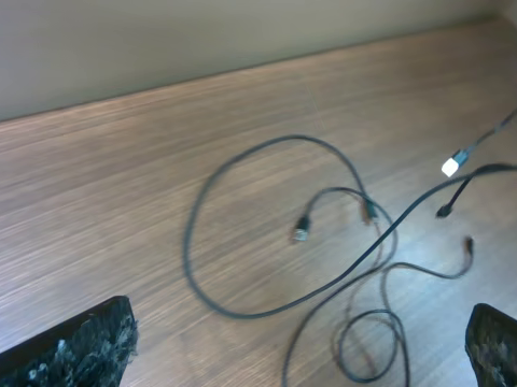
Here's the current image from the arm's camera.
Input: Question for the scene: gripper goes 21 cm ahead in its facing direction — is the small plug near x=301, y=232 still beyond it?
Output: Yep.
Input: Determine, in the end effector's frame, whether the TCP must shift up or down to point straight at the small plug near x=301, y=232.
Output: Down.
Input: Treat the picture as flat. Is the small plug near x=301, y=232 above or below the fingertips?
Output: Above.
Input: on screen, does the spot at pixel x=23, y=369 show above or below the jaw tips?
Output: Below.
